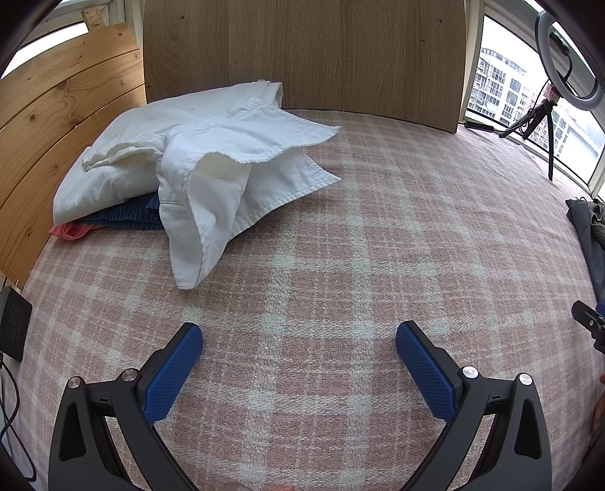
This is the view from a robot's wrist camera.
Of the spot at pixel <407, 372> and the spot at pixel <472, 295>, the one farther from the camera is the spot at pixel <472, 295>.
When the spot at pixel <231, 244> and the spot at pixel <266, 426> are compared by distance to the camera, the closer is the spot at pixel <266, 426>.
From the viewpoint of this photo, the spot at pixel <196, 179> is 10 centimetres away.
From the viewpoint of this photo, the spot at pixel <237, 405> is 9 centimetres away.
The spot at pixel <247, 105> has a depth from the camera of 17 centimetres.
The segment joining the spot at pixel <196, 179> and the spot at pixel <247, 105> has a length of 12 centimetres.
